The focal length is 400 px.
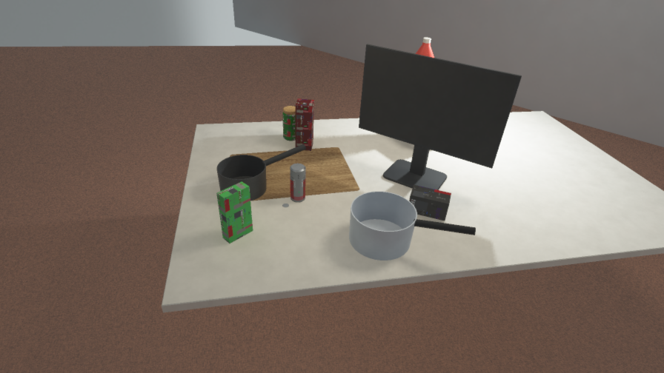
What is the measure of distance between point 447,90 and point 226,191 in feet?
2.622

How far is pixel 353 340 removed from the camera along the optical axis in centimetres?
177.3

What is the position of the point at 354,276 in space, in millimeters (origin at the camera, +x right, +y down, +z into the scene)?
(64, 255, 1137)

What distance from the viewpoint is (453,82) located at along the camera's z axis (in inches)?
52.46

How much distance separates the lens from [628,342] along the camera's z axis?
72.17 inches

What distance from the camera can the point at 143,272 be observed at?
2.044 m

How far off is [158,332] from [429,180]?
1.337m

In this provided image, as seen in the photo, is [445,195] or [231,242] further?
[445,195]

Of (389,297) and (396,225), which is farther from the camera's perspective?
(389,297)

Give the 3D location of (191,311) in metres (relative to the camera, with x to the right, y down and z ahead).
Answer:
(-0.652, 0.580, 1.863)

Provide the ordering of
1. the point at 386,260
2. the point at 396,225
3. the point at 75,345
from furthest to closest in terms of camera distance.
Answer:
the point at 75,345
the point at 396,225
the point at 386,260

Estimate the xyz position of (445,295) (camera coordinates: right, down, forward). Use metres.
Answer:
(0.566, 0.548, 2.011)

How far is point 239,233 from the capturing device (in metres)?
1.236

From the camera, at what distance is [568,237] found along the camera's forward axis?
1322mm

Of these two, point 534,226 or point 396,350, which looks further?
point 396,350

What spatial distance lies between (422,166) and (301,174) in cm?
49.9

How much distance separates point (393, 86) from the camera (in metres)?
1.454

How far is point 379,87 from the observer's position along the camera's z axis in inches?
58.60

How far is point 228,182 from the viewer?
1358 millimetres

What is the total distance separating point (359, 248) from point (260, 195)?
43.4 centimetres

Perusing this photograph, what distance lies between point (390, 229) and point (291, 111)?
711mm

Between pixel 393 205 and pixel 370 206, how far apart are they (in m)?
0.077

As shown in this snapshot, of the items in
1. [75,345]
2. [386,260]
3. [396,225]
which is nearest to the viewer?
[386,260]
